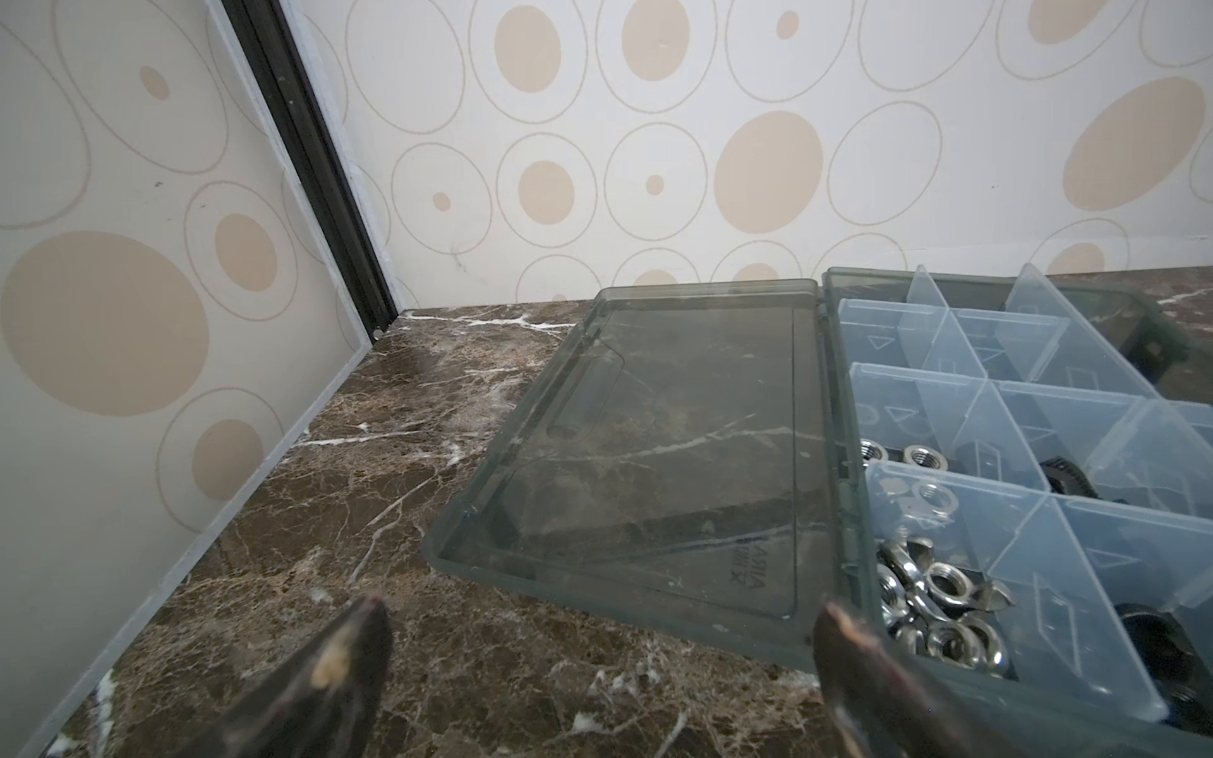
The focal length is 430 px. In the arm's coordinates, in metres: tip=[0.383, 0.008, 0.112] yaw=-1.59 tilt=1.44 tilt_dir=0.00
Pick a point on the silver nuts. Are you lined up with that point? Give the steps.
Silver nuts: pixel (937, 589)
Where the gripper would land if lowered straight down: below the image
Offset right in the image ~ 0.144 m
Offset up in the image ~ 0.058 m
Image right, in the arm's axes = (cos(yaw), sin(yaw)) = (cos(-1.59), sin(-1.59)) = (-0.019, -1.000)
Image up, in the arm's axes = (-sin(yaw), cos(yaw)) = (1.000, -0.019)
Move = offset right * image right + offset up * image up = 0.144 * (-0.019, -1.000) + 0.058 * (1.000, -0.019) = (0.055, -0.145) m
New position = tip + move = (0.383, 0.008) + (0.055, -0.145) = (0.438, -0.137) m
Length of the move = sqrt(0.055**2 + (-0.145)**2) = 0.155 m
Lined up (within 0.02 m)? 0.155 >= 0.02, so no
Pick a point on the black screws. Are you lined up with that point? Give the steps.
Black screws: pixel (1066, 479)
Where the gripper would land if lowered straight down: below the image
Offset right in the image ~ 0.220 m
Offset up in the image ~ 0.094 m
Image right, in the arm's axes = (cos(yaw), sin(yaw)) = (cos(-1.59), sin(-1.59)) = (-0.019, -1.000)
Image up, in the arm's axes = (-sin(yaw), cos(yaw)) = (1.000, -0.019)
Move = offset right * image right + offset up * image up = 0.220 * (-0.019, -1.000) + 0.094 * (1.000, -0.019) = (0.090, -0.222) m
New position = tip + move = (0.383, 0.008) + (0.090, -0.222) = (0.473, -0.214) m
Length of the move = sqrt(0.090**2 + (-0.222)**2) = 0.240 m
Lined up (within 0.02 m)? 0.240 >= 0.02, so no
